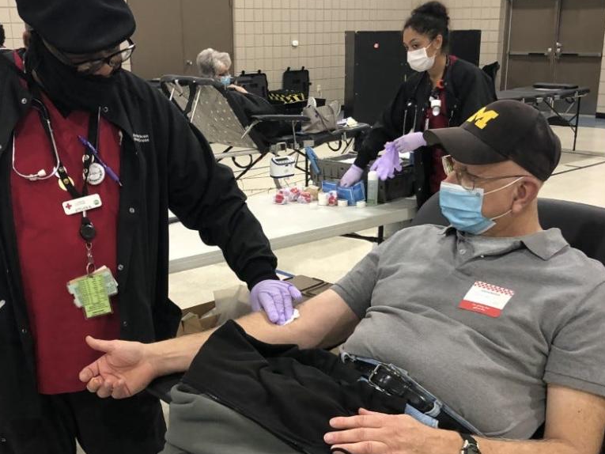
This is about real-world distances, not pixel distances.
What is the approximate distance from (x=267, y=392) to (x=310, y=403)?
0.08m

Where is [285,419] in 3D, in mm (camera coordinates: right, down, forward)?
(-28, 323, 1159)

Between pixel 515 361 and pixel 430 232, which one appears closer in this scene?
pixel 515 361

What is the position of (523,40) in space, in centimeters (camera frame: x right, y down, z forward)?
(339, -284, 1109)

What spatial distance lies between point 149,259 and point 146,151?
24 cm

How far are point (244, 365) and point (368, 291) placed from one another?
516 mm

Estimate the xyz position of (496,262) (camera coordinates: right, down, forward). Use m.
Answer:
(0.41, 0.08, 1.49)

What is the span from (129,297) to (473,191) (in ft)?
2.58

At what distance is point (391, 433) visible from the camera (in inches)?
45.1

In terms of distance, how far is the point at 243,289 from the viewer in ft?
9.09

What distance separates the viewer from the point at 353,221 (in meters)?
2.94

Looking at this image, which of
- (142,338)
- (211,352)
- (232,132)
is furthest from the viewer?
(232,132)

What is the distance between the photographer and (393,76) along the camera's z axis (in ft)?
30.7

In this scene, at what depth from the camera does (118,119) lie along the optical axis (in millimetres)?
1497

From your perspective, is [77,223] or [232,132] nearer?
[77,223]

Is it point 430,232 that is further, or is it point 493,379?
point 430,232

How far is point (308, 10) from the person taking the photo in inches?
407

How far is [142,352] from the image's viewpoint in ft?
4.87

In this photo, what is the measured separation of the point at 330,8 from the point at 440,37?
7.64 meters

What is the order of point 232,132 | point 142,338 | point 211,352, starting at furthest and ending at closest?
point 232,132 > point 142,338 > point 211,352

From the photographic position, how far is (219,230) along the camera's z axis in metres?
1.73

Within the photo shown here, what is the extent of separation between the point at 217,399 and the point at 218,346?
12 centimetres

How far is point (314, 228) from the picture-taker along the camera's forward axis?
2.82 m
